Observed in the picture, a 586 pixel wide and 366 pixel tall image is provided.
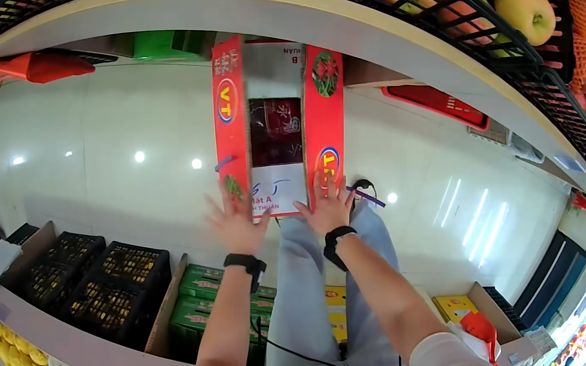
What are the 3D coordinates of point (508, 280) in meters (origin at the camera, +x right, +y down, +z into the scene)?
(1.702, 0.709, 1.393)

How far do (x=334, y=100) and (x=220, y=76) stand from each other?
0.275 meters

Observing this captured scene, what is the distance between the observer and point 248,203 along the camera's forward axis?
53.3 cm

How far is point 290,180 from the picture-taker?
26.12 inches

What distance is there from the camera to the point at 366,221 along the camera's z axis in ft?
3.137

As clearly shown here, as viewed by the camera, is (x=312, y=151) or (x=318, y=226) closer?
(x=318, y=226)

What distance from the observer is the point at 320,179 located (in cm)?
59.9

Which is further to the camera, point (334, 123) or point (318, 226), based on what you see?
point (334, 123)

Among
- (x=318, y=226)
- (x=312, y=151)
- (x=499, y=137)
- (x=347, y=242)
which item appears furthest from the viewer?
(x=499, y=137)

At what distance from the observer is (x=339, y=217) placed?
20.58 inches

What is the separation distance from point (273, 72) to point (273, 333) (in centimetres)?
60.8

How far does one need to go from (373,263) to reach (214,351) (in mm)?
284

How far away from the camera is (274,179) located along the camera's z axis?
0.664 metres

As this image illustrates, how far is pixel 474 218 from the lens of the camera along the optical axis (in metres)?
2.565

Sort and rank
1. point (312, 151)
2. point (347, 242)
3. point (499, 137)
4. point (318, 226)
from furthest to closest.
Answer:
1. point (499, 137)
2. point (312, 151)
3. point (318, 226)
4. point (347, 242)

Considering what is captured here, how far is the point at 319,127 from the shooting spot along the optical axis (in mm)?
581

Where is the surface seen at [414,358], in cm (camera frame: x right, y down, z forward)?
(14.9, 20.8, 23.4)

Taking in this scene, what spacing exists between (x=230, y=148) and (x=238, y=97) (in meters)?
0.121

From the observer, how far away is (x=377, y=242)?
2.852 ft

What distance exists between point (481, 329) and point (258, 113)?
129.0 centimetres

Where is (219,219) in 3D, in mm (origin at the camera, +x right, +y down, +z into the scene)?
(-153, 74, 519)

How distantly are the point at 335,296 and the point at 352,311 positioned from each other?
0.558 metres
